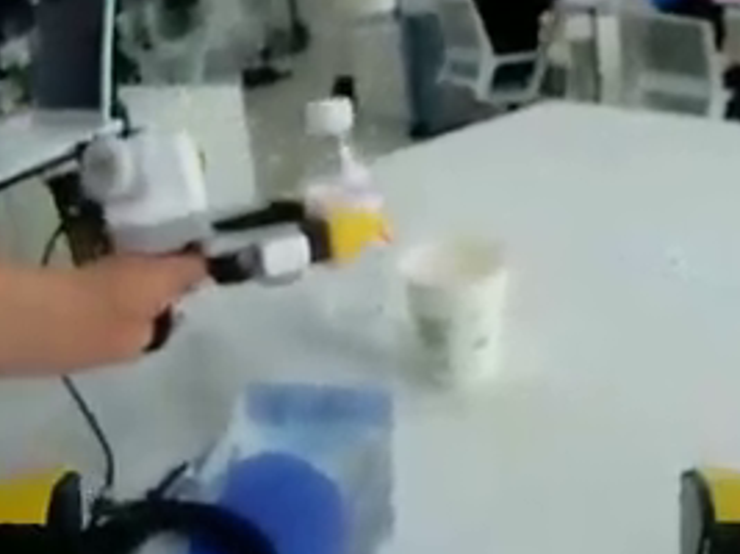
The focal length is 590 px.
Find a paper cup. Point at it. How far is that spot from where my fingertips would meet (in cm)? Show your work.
Where the fingertips would meet: at (422, 463), depth ≈ 12.8 cm
Paper cup: at (455, 278), depth ≈ 37.7 cm
Ahead = object depth - fingertip depth = 37.7 - 12.8 = 24.9 cm
Right of the fingertips ≈ 4.2 cm
Down from the fingertips ≈ -2.0 cm
Distance = sqrt(ahead^2 + right^2 + down^2) = sqrt(24.9^2 + 4.2^2 + (-2.0)^2) = 25.3 cm
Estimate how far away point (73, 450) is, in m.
0.341
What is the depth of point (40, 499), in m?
0.083
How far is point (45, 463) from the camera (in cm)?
32.6
